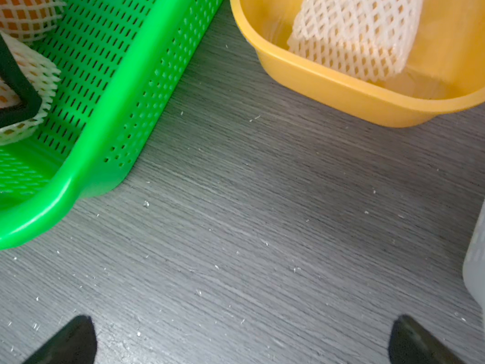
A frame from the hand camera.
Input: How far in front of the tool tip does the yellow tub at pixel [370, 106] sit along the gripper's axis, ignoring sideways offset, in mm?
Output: Roughly 105 mm.
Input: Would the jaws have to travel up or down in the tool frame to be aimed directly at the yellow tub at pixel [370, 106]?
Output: Up.
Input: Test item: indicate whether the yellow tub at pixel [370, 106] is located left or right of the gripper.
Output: Right.
